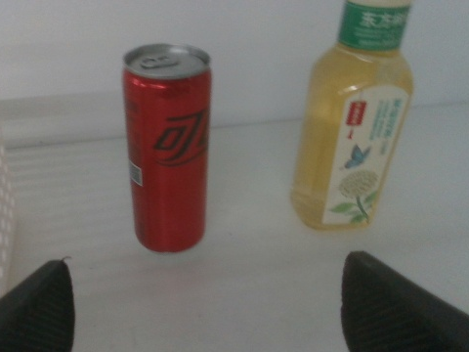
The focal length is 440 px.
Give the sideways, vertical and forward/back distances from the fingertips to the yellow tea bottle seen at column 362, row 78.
Right 4.1 in, then up 0.9 in, then forward 7.2 in
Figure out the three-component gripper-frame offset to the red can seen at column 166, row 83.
Left 0.7 in, then up 1.1 in, then forward 5.9 in
